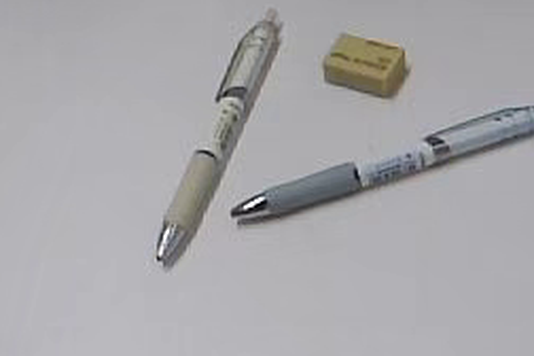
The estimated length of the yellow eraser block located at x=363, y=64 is 3.6 cm.
